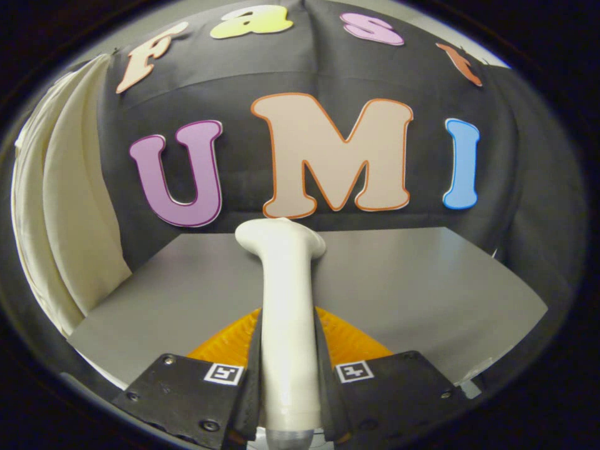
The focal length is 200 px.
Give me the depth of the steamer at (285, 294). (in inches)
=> 5.4 in
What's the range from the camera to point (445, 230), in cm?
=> 34.6 cm
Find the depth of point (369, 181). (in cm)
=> 45.4 cm
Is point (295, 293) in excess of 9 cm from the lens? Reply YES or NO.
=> YES
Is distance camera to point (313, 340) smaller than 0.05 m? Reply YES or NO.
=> NO
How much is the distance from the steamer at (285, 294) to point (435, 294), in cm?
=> 15.9 cm
